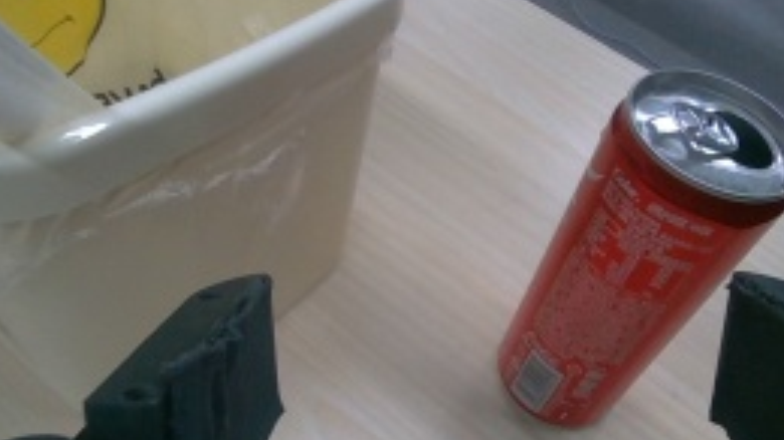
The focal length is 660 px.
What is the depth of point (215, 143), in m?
0.172
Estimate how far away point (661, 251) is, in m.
0.189
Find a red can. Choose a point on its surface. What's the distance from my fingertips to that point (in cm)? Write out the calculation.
Where the fingertips would meet: pixel (488, 303), depth ≈ 11.2 cm
Red can: pixel (652, 248), depth ≈ 19.0 cm
Forward = object depth - fingertip depth = 19.0 - 11.2 = 7.8 cm
Right of the fingertips ≈ 5.4 cm
Down from the fingertips ≈ -1.1 cm
Straight-line distance = √(forward² + right² + down²) = √(7.8² + 5.4² + (-1.1)²) = 9.6 cm
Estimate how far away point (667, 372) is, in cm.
31.2
